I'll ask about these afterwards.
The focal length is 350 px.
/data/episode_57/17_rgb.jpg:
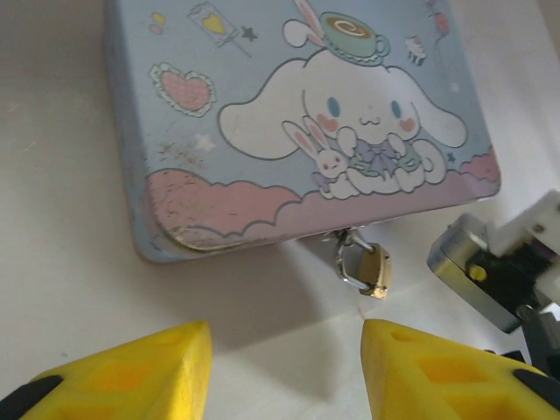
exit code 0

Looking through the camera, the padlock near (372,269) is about 19.5 centimeters away.
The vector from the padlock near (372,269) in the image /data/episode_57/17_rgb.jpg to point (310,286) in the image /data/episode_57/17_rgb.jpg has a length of 3.6 centimeters.
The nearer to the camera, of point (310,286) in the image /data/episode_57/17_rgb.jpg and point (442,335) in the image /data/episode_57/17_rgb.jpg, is point (310,286) in the image /data/episode_57/17_rgb.jpg.
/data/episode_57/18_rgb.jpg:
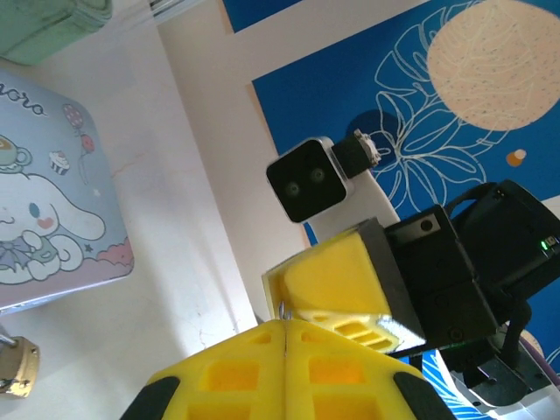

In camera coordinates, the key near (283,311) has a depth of 11.5 centimeters.
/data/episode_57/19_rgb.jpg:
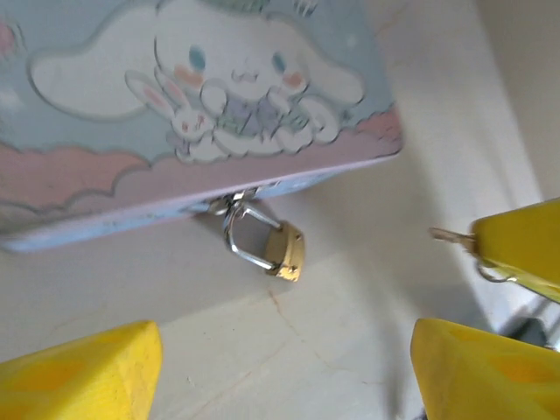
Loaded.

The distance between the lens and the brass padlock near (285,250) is 18.2 centimeters.
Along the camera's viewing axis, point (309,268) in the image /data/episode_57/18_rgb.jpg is 12.2 centimeters out.
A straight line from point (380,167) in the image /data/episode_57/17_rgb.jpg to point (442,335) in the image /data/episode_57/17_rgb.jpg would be 16.2 centimeters long.
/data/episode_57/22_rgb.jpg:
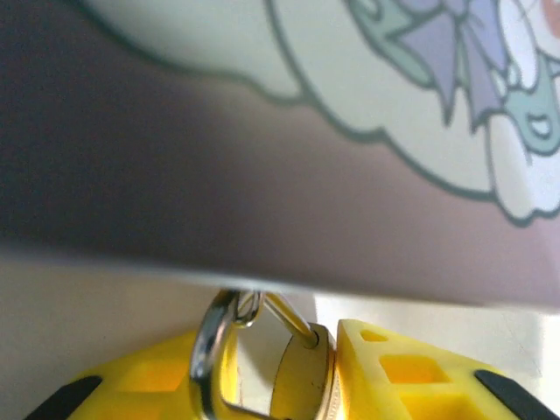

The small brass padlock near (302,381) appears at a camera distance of 9.2 centimeters.
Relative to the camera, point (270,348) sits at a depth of 9.9 centimeters.
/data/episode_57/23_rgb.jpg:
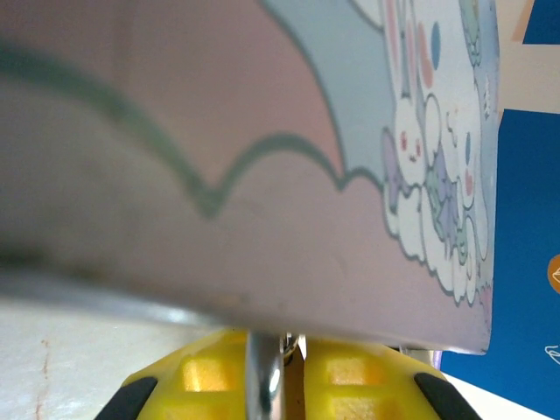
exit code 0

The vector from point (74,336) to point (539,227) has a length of 57.8 centimeters.
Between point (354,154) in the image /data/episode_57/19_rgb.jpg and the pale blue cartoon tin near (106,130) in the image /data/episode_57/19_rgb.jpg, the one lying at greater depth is point (354,154) in the image /data/episode_57/19_rgb.jpg.
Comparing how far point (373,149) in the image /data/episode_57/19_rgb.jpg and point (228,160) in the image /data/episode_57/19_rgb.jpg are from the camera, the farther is point (373,149) in the image /data/episode_57/19_rgb.jpg.
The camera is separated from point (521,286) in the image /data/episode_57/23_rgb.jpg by 48.4 centimeters.
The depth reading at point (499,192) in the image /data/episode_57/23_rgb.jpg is 51.7 centimeters.
